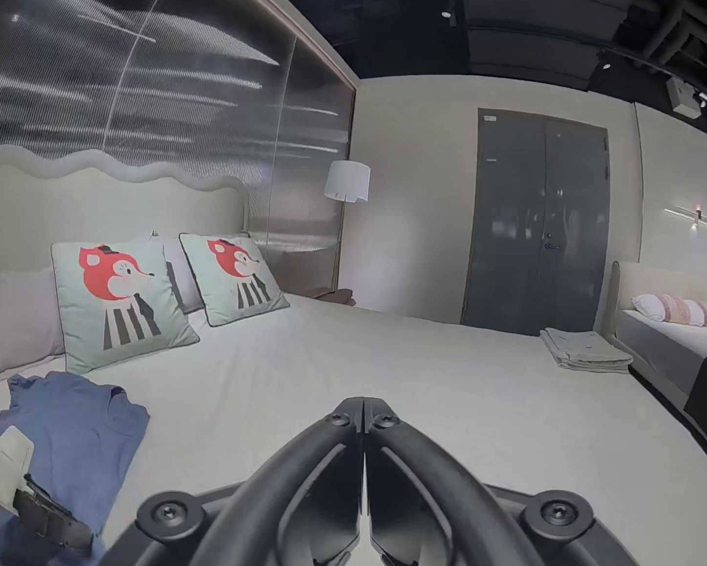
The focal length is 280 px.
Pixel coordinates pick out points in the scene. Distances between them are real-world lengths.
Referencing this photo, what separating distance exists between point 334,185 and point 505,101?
6.626 ft

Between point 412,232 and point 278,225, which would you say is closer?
point 278,225

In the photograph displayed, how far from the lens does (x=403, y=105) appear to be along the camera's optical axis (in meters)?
2.600

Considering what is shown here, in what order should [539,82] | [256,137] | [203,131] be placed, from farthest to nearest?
[539,82] > [256,137] > [203,131]

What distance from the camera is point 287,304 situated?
1.249 m

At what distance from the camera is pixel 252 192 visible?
67.29 inches

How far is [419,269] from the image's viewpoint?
275.4 centimetres

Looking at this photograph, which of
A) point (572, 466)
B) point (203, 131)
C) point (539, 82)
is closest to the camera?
point (572, 466)

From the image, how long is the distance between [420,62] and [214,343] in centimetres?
337.7

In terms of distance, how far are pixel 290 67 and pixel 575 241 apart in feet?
9.869

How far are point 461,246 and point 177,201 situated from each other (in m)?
2.387

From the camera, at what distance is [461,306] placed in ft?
8.657

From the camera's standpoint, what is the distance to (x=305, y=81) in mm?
1965

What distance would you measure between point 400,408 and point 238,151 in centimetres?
167.5

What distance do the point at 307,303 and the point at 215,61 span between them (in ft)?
4.997

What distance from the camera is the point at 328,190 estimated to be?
2162mm

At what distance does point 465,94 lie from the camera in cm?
232.1

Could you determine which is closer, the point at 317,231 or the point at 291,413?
the point at 291,413

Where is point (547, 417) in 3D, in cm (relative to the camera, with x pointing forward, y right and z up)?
(47.4, 43.0, -30.5)

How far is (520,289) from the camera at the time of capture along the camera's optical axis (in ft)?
7.844

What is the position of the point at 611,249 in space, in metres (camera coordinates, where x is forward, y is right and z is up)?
(1.933, 2.549, 0.329)

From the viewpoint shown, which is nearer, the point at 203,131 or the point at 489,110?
the point at 203,131

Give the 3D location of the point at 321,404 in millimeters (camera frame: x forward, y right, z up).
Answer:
(543, -69, -254)
